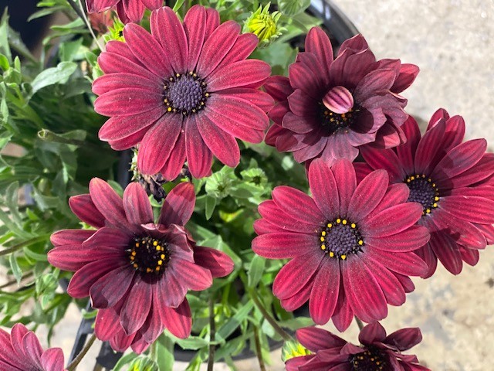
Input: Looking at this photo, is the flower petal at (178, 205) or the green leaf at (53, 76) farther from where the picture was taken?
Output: green leaf
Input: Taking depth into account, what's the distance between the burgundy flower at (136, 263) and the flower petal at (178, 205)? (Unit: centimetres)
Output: 2.9
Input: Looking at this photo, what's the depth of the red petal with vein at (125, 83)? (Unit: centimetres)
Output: 24.7
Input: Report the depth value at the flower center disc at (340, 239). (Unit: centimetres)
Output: 26.0
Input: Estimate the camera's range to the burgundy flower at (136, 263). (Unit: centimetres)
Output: 26.1
